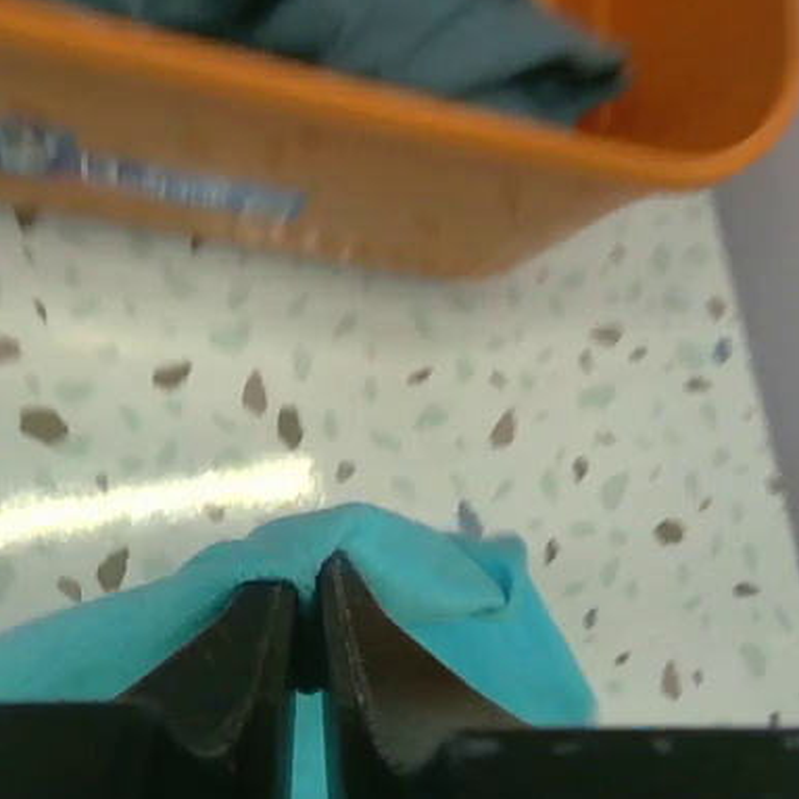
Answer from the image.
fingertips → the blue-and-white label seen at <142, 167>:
20.4 centimeters.
